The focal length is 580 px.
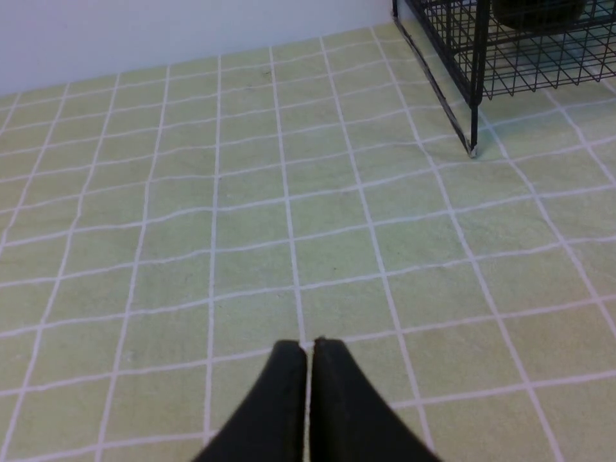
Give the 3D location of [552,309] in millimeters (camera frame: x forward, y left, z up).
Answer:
(286, -119, -38)

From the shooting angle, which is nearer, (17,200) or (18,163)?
(17,200)

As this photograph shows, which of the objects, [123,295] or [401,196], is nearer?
[123,295]

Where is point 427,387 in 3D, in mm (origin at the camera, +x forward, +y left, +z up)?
(262, -54, -71)

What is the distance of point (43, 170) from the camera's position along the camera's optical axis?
440 mm

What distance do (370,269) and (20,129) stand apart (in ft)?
1.128

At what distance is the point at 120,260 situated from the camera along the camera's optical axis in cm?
35.2

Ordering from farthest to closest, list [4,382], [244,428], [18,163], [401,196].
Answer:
[18,163] → [401,196] → [4,382] → [244,428]

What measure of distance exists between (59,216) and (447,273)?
0.851 ft

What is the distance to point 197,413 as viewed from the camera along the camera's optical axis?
0.873 ft

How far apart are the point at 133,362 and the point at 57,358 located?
43mm

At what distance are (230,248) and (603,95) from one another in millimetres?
284

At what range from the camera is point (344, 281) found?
0.316m

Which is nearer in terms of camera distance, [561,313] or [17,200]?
[561,313]

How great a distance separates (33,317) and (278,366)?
0.272 metres

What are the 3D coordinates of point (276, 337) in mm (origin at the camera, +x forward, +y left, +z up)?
(294, 16, -54)

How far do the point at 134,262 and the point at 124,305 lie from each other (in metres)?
0.034

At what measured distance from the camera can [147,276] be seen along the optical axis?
338mm

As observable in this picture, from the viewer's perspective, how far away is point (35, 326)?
31.9 centimetres

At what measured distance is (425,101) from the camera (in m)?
0.442

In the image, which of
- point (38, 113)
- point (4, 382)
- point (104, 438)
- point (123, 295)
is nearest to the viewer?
point (104, 438)

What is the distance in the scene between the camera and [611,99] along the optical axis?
0.410m

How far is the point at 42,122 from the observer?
495 mm
